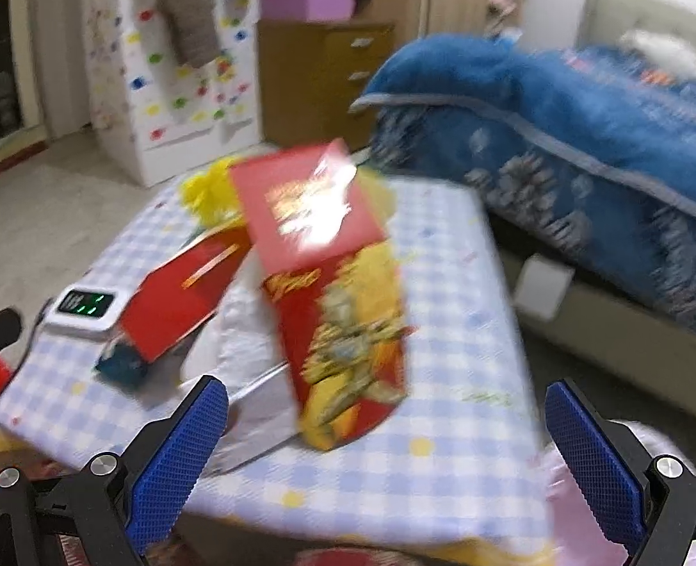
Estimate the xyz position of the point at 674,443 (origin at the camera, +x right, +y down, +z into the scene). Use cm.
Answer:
(71.3, 37.1, 59.9)

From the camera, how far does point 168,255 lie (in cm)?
41.3

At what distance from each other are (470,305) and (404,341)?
0.417ft

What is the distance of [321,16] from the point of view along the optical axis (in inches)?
51.15

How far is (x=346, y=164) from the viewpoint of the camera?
0.845ft

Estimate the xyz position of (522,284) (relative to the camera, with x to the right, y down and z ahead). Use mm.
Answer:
(307, 5, 652)

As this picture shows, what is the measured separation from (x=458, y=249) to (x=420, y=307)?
110 mm

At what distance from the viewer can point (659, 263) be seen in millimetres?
445

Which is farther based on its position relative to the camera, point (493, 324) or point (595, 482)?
point (493, 324)

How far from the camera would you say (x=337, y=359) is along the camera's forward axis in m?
0.237

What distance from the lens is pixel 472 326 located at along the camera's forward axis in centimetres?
33.7

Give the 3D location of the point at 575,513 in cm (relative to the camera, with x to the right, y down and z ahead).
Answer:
(31.0, 32.9, 41.8)

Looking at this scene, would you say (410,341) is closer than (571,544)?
Yes

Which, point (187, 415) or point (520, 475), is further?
point (520, 475)

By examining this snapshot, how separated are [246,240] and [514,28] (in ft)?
8.344

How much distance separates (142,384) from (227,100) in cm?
158.2

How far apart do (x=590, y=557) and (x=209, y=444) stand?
1.841ft

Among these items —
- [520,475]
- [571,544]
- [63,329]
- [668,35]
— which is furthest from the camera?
[668,35]

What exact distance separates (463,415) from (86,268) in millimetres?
1264

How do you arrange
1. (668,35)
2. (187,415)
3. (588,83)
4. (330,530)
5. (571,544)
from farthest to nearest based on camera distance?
1. (668,35)
2. (588,83)
3. (571,544)
4. (330,530)
5. (187,415)

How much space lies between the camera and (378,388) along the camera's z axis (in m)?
0.254

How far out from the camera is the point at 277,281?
0.215 m

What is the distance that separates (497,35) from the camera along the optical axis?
2.008 metres
